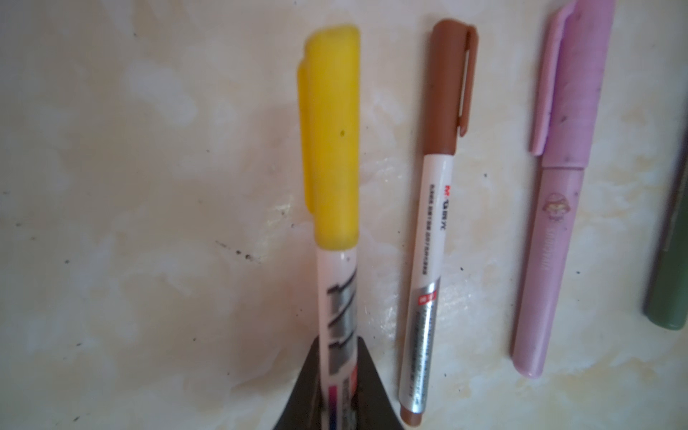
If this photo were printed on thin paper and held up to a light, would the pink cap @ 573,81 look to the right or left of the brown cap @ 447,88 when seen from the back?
left
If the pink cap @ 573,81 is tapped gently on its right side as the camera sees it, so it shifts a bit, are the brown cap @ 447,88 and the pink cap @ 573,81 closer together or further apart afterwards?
closer together
